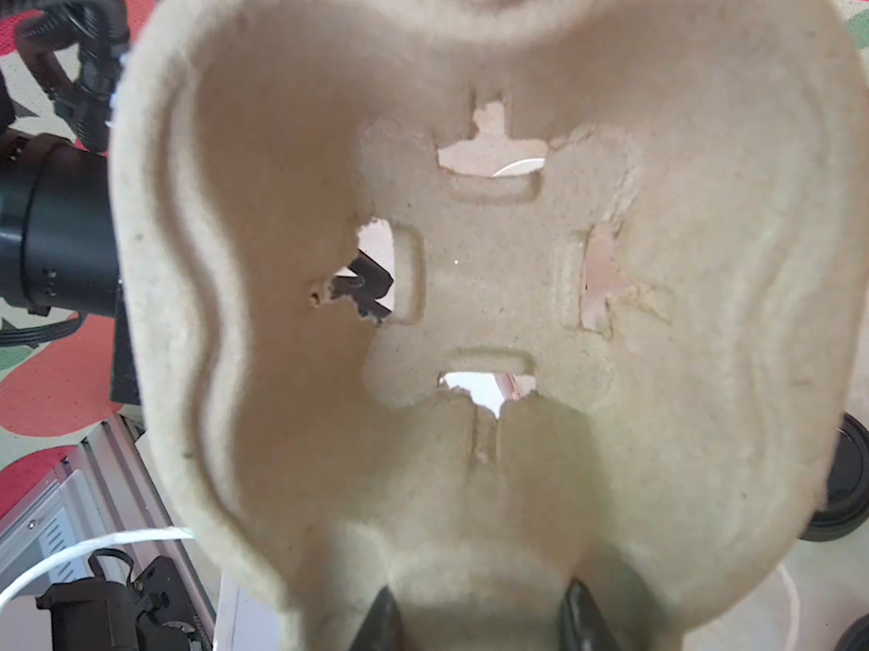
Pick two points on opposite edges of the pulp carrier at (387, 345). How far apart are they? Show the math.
Physical size: about 10.9 cm
Edges: (134, 345), (856, 345)
Size in the image = 856 - 134 = 722 px
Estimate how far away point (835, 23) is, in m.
0.07
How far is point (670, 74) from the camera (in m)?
0.08
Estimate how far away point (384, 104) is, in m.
0.10
